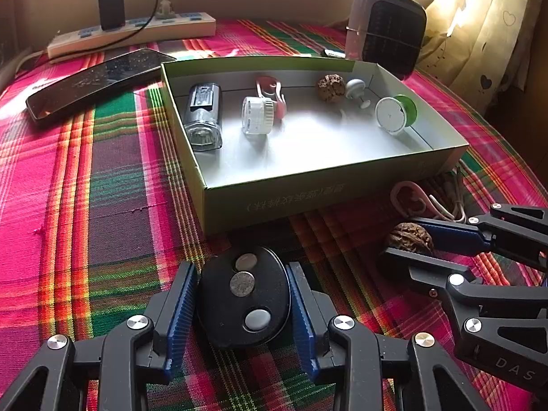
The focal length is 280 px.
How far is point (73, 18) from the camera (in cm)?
37.6
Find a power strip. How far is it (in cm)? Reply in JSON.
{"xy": [188, 25], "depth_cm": 33.9}
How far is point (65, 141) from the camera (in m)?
0.182
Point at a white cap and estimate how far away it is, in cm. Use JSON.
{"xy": [257, 110], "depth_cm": 18.0}
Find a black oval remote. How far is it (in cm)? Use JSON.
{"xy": [243, 292], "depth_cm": 10.9}
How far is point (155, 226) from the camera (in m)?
0.144
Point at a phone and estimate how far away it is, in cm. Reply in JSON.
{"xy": [56, 102], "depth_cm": 20.0}
